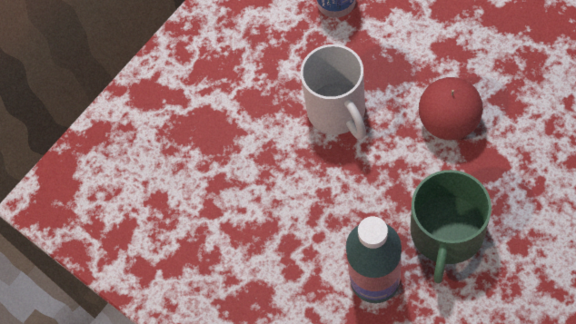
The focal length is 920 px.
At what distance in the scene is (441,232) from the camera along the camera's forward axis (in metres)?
1.11

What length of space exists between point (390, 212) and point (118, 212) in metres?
0.34

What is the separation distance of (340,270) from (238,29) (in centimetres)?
37.1

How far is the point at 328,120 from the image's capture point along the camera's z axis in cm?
114.4

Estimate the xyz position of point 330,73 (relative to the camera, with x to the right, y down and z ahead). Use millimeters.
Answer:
(54, -114, 1180)

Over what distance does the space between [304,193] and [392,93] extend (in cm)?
17.8

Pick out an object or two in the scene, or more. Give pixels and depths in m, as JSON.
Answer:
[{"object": "bottle", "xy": [374, 260], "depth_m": 0.966}]

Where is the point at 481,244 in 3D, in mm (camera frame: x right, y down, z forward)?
(229, 98, 1099)

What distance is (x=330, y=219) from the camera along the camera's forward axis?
1132mm

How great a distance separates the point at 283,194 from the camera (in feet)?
3.78

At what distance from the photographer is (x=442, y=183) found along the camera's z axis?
1091mm

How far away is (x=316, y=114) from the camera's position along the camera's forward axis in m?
1.15

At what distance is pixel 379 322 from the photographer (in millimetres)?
1074

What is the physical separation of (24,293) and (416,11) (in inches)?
45.33

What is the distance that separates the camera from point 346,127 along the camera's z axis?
116.6 cm
